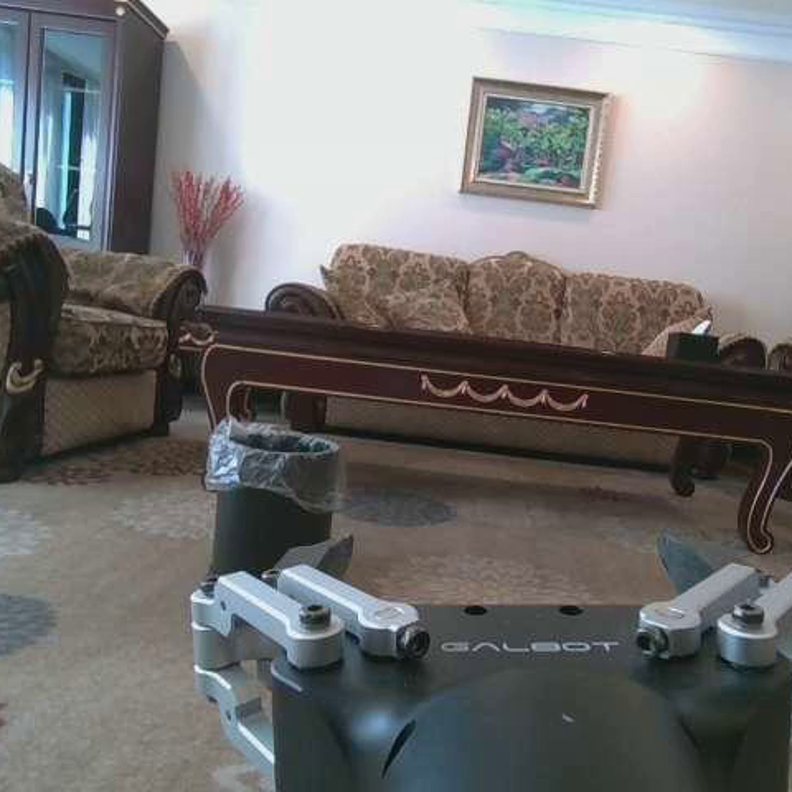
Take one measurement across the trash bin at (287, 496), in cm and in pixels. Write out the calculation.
Physical span ≈ 22.0 cm
Opposite edges: (218, 496), (342, 496)
Span in pixels = 342 - 218 = 124 px
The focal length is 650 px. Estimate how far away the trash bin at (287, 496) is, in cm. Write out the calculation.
Depth = focal length · physical span / span in pixels = 650 · 22.0 / 124 = 115.3 cm
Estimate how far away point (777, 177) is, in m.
3.745
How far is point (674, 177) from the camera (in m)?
3.746
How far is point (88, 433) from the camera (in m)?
1.976
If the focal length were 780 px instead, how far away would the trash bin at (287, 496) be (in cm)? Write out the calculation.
Depth = focal length · physical span / span in pixels = 780 · 22.0 / 124 = 138.4 cm
